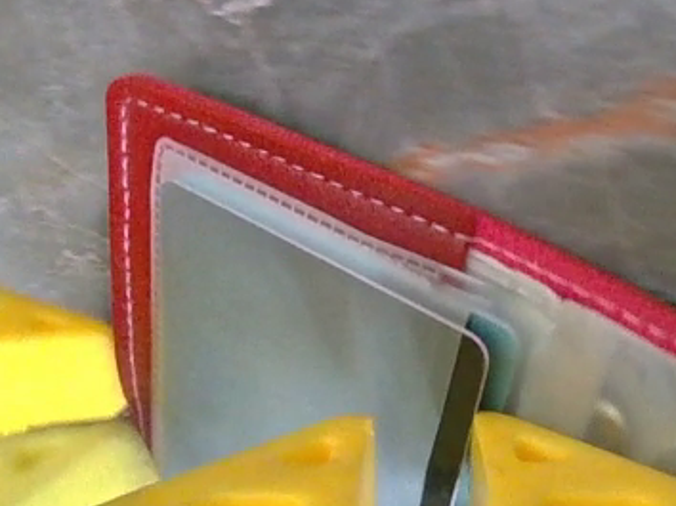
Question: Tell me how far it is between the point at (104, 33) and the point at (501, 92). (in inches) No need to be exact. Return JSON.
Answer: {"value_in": 3}

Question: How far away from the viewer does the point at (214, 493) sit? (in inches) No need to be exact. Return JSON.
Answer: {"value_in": 3}

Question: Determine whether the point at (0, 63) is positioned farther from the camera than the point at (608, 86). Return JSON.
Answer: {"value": true}

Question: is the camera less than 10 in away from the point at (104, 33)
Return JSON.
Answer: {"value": true}

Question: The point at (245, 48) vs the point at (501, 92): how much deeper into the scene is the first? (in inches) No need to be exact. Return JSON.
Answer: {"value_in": 1}

